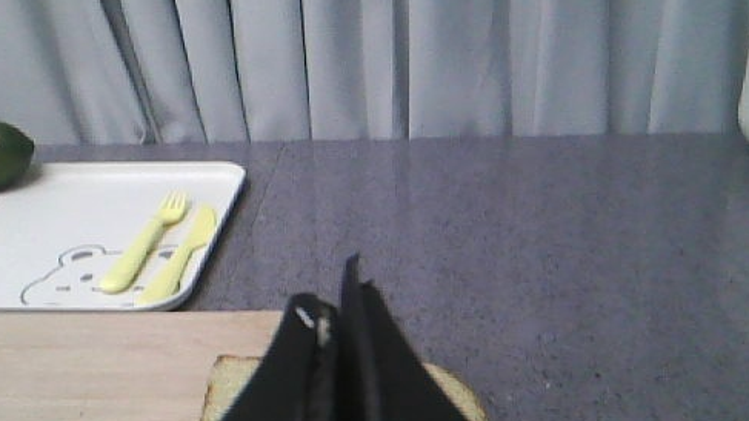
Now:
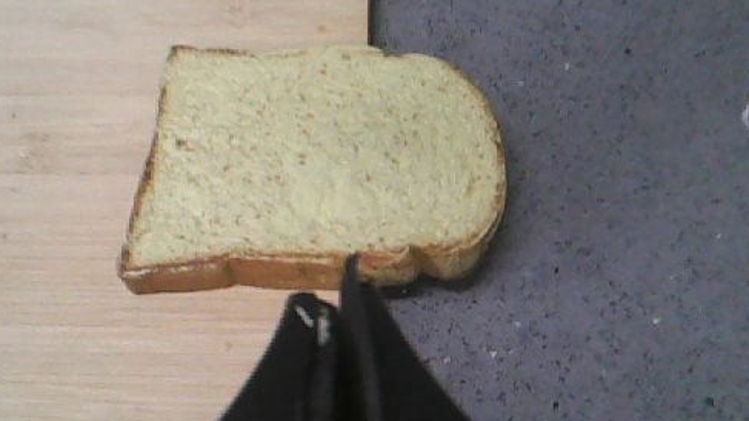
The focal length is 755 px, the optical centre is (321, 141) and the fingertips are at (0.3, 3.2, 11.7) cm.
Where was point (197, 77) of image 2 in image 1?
[238, 377]
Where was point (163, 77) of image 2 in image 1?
[210, 378]
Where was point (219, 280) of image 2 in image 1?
out of view
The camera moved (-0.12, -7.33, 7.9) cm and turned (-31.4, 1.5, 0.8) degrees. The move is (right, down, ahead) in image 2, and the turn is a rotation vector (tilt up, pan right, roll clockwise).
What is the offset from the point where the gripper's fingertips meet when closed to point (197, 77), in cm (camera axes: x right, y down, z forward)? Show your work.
In image 1: (238, 377)
Lens distortion: small
Corrected for the turn = (238, 377) rotated by (31.4, -1.5, -0.8) degrees = (219, -46)
Disparity in y = -46 − 77 = -123 px
Pixels from centre = -46 − 141 = -187 px
Depth = (focal length × move down − pixels from centre × move ahead) / disparity = (755 × (-7.33) − (-187) × 7.9) / (-123) = (-5534.15 − (-1477.3)) / (-123) = -4056.85 / (-123) = 33.0 cm
Right of the camera = (x − centre x) × depth / focal length = (197 − 321) × 33.0 / 755 = -5.4 cm
Down from the camera = (y − centre y) × depth / focal length = (77 − 141) × 33.0 / 755 = -2.8 cm
From the fingertips = (right, down, depth) − fingertips = (-5.4, -2.8, 33.0) − (0.3, 3.2, 11.7) = (-5.7, -6.0, 21.3) cm
If I closed now, would that point be between the fingertips? no
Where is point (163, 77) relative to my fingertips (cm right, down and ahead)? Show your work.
In image 1: (210, 378)
Lens distortion: small
Corrected for the turn = (210, 378) rotated by (31.4, -1.5, -0.8) degrees = (192, -45)
Disparity in y = -45 − 77 = -122 px
Pixels from centre = -45 − 141 = -186 px
Depth = (focal length × move down − pixels from centre × move ahead) / disparity = (755 × (-7.33) − (-186) × 7.9) / (-122) = (-5534.15 − (-1469.4)) / (-122) = -4064.75 / (-122) = 33.3 cm
Right of the camera = (x − centre x) × depth / focal length = (163 − 321) × 33.3 / 755 = -7.0 cm
Down from the camera = (y − centre y) × depth / focal length = (77 − 141) × 33.3 / 755 = -2.8 cm
From the fingertips = (right, down, depth) − fingertips = (-7.0, -2.8, 33.3) − (0.3, 3.2, 11.7) = (-7.3, -6.0, 21.6) cm
If I closed now, would that point be between the fingertips? no
